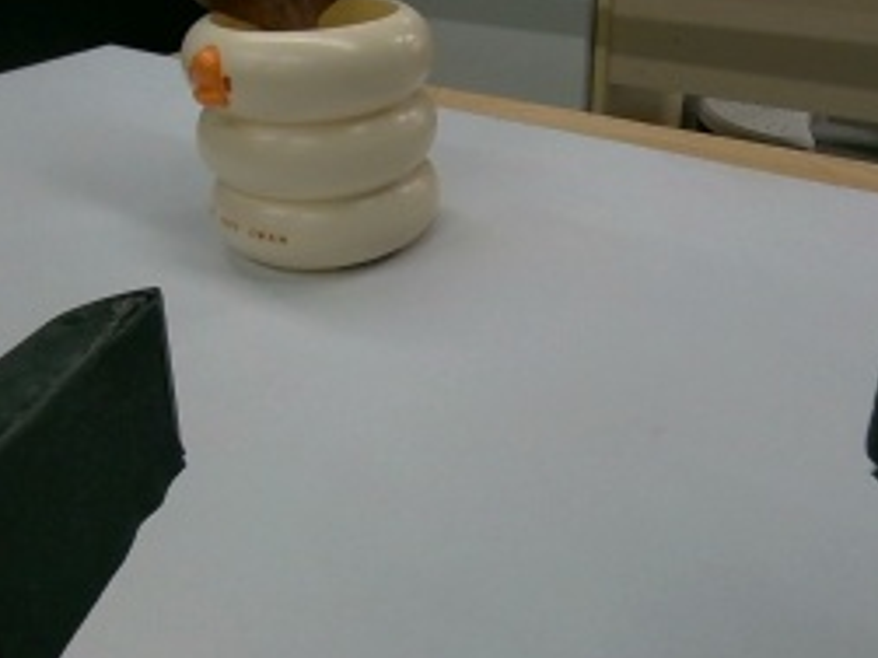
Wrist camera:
Tell me if the cream holder is wider than 0.22 m.
no
